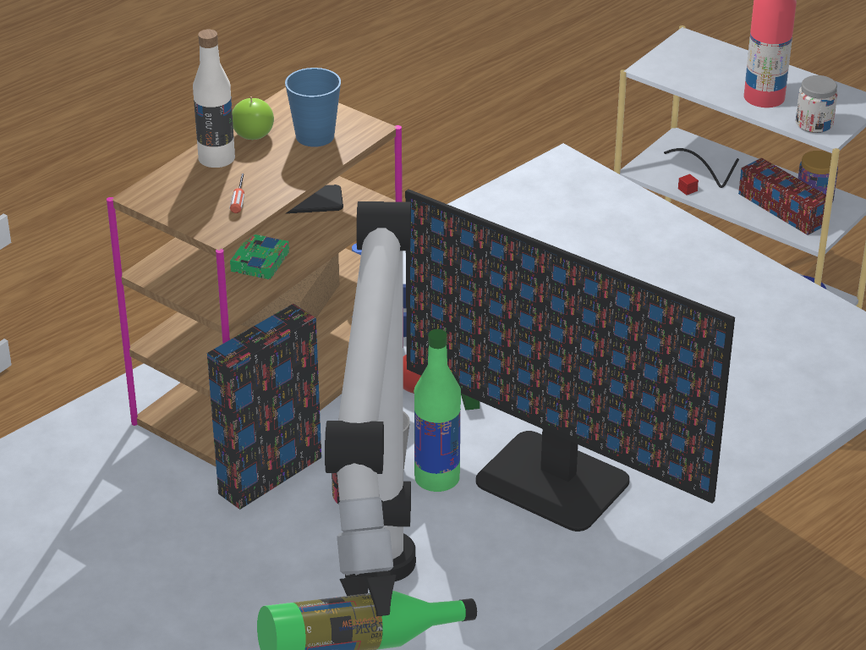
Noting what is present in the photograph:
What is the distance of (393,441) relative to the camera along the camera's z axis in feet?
10.61

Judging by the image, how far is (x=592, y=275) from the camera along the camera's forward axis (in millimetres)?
3245

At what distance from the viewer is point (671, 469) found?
336.1 cm

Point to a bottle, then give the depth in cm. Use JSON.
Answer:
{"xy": [437, 421], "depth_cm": 343.6}

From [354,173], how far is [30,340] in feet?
3.50

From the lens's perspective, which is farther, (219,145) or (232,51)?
(232,51)

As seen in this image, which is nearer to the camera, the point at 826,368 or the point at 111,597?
the point at 111,597

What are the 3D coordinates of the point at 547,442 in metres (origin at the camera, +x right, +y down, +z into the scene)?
(0.190, 0.194, 3.514)

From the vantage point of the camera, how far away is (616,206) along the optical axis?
4.20 m

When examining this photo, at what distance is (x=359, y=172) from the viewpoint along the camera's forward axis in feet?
18.94

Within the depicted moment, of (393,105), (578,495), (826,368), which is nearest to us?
(578,495)

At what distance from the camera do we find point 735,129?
19.510 feet

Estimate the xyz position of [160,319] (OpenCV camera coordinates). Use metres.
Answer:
(-0.675, -0.014, 5.250)

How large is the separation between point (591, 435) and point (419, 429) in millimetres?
280

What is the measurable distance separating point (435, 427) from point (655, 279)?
740 mm

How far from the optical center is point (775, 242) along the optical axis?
5.51 metres

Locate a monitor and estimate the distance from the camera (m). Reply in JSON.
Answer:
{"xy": [568, 363], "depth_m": 3.374}

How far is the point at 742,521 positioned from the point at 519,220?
3.173 feet

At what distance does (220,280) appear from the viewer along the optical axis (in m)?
3.30
